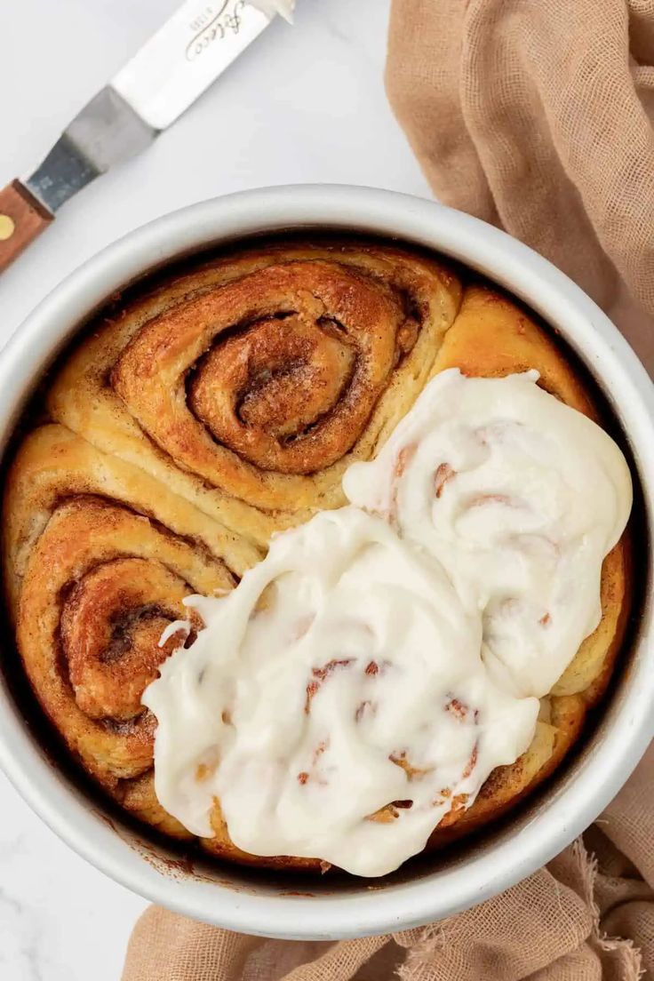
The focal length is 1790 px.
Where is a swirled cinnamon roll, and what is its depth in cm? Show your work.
Location: (259, 375)
Endpoints: (75, 431), (457, 307)
Size in pixels = sqrt((457 - 75)^2 + (431 - 307)^2) = 402 px
True size: about 11.0 cm
Distance = focal length * true size / size in pixels = 1790 * 11.0 / 402 = 49.0 cm
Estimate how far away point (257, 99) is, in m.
0.593
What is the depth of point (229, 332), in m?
0.488
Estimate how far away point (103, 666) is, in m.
0.479
